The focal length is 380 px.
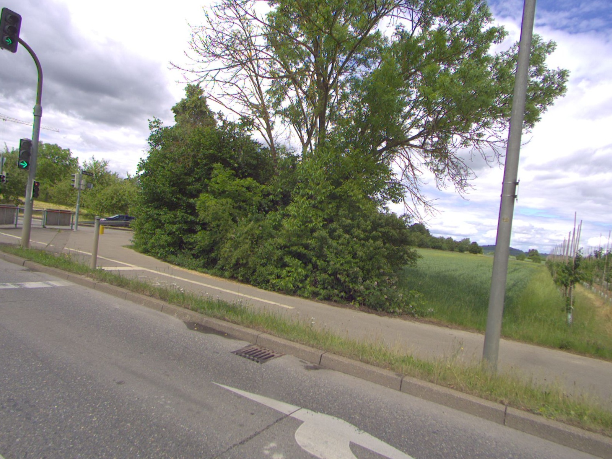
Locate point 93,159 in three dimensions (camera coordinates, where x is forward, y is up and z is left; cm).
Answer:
(5120, 914, 2891)

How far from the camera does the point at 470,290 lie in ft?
60.4

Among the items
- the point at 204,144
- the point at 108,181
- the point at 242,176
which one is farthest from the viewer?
the point at 108,181

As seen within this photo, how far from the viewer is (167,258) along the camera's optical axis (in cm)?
1430

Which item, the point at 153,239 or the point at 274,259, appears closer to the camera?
the point at 274,259

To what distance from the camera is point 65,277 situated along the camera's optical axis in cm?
779

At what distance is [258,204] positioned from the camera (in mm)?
12681

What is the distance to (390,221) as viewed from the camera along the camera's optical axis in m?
11.3

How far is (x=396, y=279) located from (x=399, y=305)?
1.01 m

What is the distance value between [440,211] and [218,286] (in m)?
12.8

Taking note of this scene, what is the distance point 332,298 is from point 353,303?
68cm

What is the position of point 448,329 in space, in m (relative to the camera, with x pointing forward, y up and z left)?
(9.80, -2.51, -3.71)

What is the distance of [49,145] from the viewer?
60608 mm

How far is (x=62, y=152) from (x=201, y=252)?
6145 cm

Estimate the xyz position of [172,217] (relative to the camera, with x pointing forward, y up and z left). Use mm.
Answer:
(14611, 441, 5187)

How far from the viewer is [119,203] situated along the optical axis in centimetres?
4736

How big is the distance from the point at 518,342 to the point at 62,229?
2341 centimetres

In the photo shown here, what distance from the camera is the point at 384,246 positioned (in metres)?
11.4

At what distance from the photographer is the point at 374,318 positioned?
9.71m

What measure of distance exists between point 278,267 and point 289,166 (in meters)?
3.53

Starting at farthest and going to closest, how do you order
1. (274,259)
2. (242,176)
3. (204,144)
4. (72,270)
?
(242,176), (204,144), (274,259), (72,270)

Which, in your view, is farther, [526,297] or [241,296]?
[526,297]

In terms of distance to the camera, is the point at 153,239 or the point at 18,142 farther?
the point at 153,239
